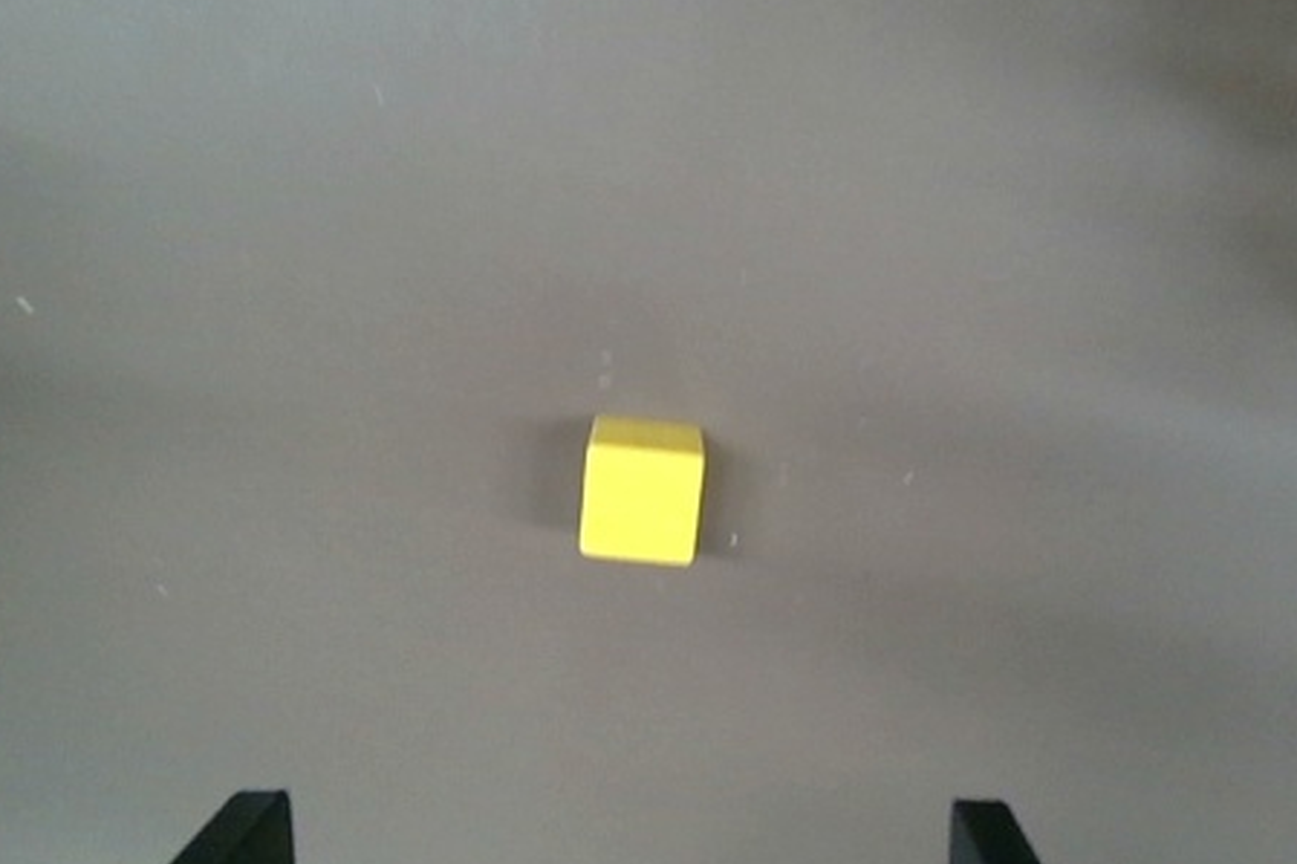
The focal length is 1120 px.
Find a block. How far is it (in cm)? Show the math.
Location: (642, 492)
Endpoints: (637, 560), (649, 419)
Size in pixels = sqrt((649 - 637)**2 + (560 - 419)**2) = 142 px
Actual size ~ 6.4 cm
Depth = focal length * actual size / size in pixels = 1120 * 6.4 / 142 = 50.5 cm
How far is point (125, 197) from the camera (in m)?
0.490
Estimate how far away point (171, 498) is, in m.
0.525
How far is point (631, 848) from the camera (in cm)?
57.3
